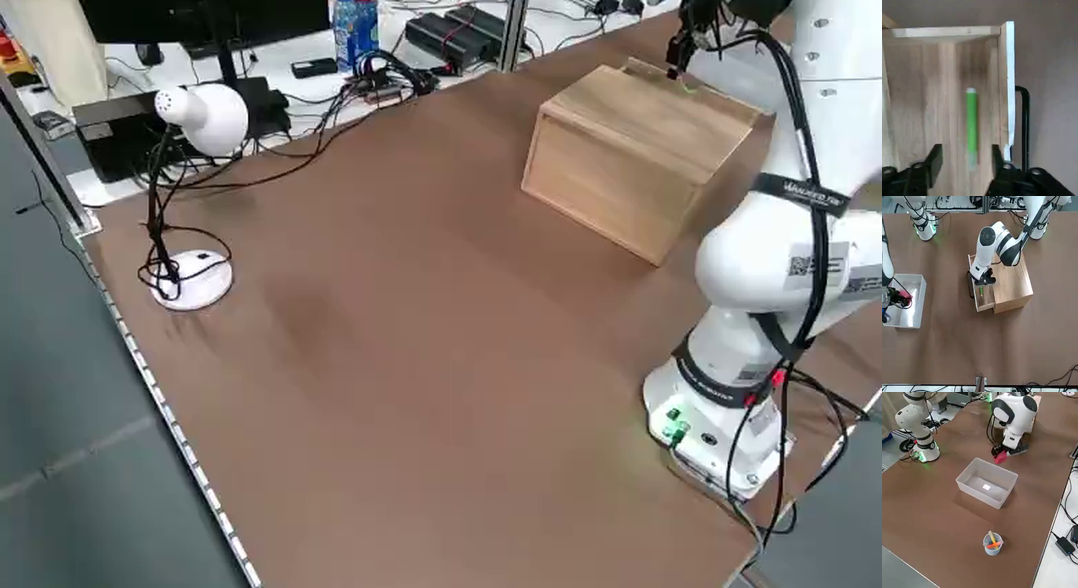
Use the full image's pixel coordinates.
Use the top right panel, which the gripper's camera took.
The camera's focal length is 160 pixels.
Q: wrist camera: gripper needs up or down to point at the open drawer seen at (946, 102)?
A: Camera frame says up.
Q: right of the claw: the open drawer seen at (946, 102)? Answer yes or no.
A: no
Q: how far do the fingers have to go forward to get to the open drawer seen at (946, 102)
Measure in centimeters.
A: 8.0 centimetres along the approach axis.
